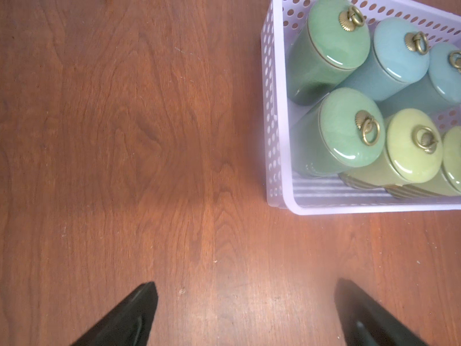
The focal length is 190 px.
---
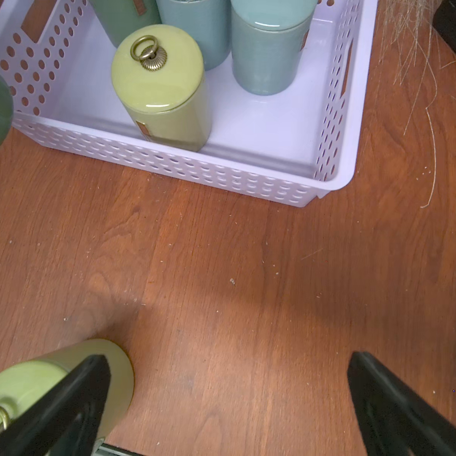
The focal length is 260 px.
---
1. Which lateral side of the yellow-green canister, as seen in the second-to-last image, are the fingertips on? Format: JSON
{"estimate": "left"}
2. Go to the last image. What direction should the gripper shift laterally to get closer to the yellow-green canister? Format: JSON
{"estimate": "left"}
